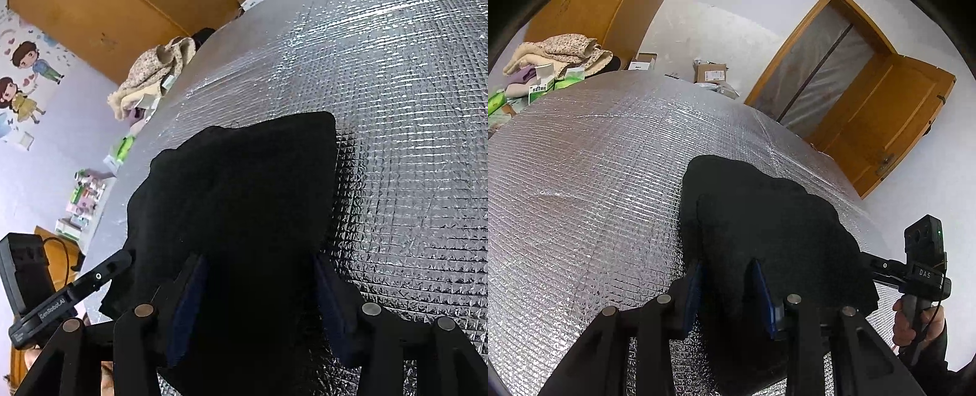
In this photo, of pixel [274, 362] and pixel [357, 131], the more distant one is pixel [357, 131].
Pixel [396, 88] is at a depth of 13.9 cm.
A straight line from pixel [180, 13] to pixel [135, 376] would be 131.9 cm long.
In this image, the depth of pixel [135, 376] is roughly 4.8 cm.
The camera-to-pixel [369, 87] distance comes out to 15.7 cm.
